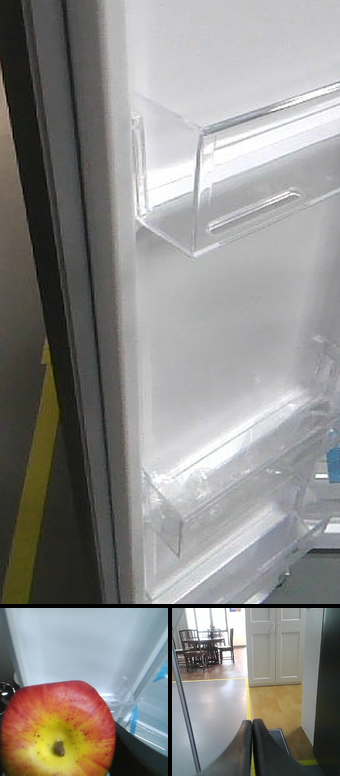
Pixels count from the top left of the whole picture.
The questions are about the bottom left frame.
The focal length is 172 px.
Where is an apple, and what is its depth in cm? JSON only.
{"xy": [58, 730], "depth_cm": 8.8}
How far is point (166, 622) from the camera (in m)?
0.33
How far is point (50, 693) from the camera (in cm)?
9.0
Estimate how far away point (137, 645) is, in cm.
41.0
